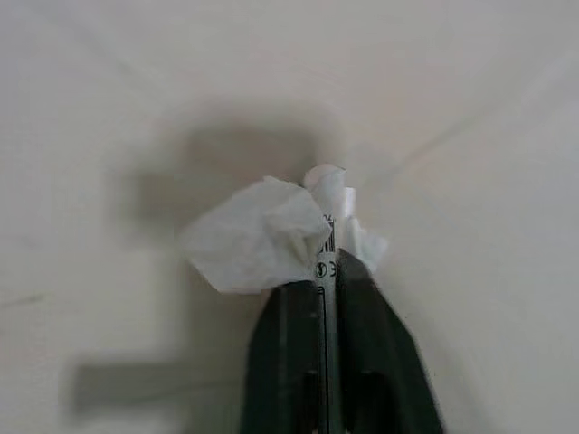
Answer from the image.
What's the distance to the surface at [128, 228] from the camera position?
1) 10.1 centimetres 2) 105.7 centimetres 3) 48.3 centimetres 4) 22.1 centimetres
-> 1) 10.1 centimetres
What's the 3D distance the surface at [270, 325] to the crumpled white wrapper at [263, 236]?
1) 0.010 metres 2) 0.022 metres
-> 2) 0.022 metres
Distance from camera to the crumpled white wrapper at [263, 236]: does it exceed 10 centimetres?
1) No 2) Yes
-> 1) No
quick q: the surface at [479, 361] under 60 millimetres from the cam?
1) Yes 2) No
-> 2) No
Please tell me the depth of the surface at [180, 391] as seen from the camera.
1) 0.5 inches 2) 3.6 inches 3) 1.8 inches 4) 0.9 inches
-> 2) 3.6 inches
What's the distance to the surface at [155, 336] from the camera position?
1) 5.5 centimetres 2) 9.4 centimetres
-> 2) 9.4 centimetres
